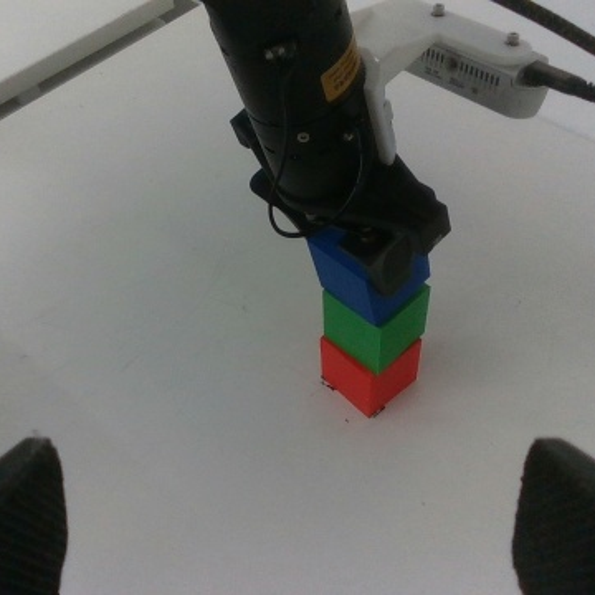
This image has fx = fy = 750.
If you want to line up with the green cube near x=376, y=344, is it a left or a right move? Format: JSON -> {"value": "right"}
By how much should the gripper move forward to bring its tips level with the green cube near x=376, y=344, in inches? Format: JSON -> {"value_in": 12.8}
